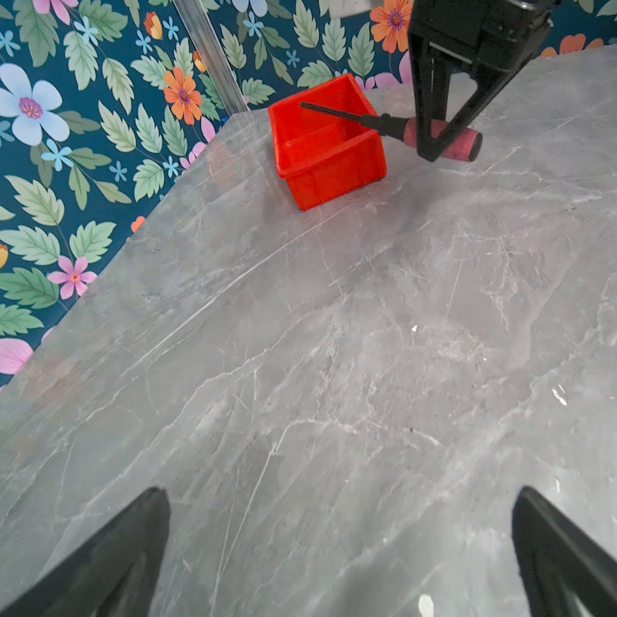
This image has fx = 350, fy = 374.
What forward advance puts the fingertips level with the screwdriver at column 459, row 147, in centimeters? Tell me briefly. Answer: About 21.8 cm along the axis.
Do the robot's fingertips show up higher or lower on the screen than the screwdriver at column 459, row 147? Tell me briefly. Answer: The robot's fingertips are lower in the photo.
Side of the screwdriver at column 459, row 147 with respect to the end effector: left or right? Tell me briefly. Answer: The screwdriver at column 459, row 147? right.
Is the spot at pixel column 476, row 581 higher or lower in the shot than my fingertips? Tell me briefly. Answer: The spot at pixel column 476, row 581 is lower in the shot.
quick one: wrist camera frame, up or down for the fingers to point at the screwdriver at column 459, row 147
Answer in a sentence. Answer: Go up to aim at the screwdriver at column 459, row 147.
